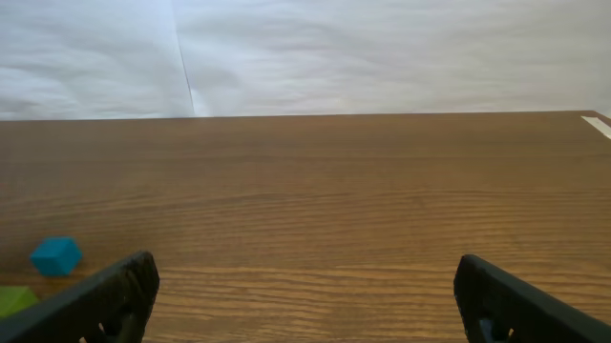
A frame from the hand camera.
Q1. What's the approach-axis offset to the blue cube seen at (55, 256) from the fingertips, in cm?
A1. The blue cube seen at (55, 256) is 14.8 centimeters ahead.

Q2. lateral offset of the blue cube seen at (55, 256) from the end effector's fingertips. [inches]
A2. 9.6 inches left.

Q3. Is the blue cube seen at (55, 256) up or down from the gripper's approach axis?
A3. In the tool frame, the vertical direction toward the blue cube seen at (55, 256) is down.

